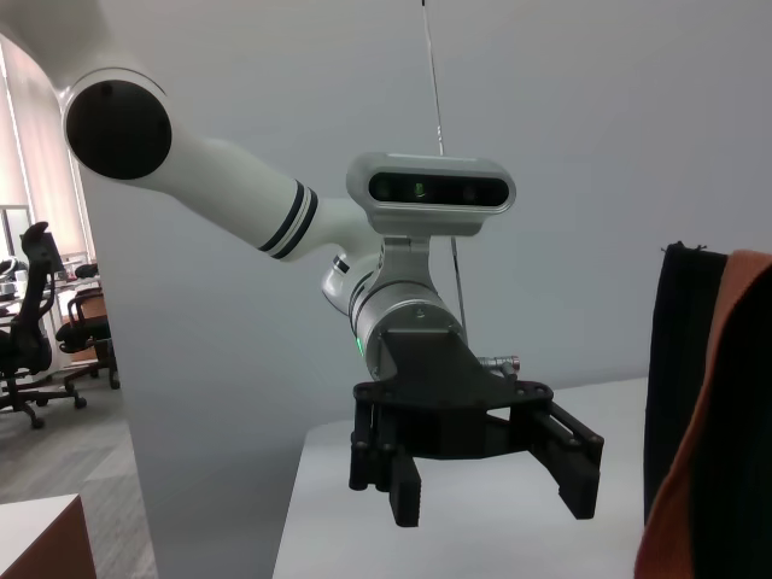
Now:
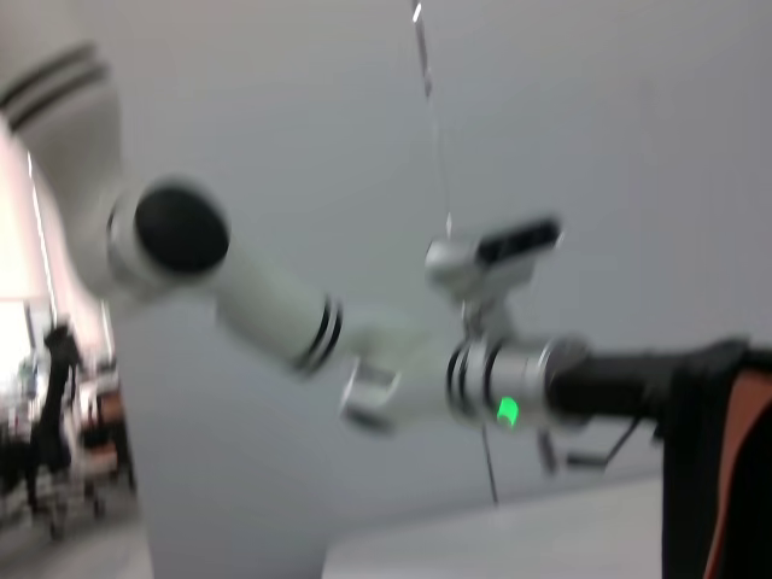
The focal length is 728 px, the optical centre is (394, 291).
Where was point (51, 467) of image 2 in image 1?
[31, 367]
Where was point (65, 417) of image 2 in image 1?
[45, 320]
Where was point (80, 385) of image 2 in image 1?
[59, 292]
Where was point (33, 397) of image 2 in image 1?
[11, 300]
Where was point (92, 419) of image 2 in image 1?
[72, 323]
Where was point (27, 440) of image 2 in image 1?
[7, 337]
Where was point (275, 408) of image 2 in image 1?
[258, 307]
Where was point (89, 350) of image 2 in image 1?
[68, 259]
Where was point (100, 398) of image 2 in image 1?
[80, 304]
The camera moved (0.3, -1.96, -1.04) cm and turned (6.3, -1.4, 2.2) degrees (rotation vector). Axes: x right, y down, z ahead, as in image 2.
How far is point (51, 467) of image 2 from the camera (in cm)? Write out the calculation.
Match in image 1: (31, 367)
Lens distortion: small
Corrected for the turn = (31, 367) rotated by (-6.3, 1.4, -2.2) degrees = (51, 462)
Disparity in y = 462 − 467 = -5 px, too small to triangulate
Depth by eye ≈ 358.0 cm
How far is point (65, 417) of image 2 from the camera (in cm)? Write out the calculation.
Match in image 1: (45, 320)
Lens distortion: small
Corrected for the turn = (45, 320) rotated by (-6.3, 1.4, -2.2) degrees = (66, 413)
Disparity in y = 413 − 417 = -4 px, too small to triangulate
Depth by eye ≈ 374.6 cm
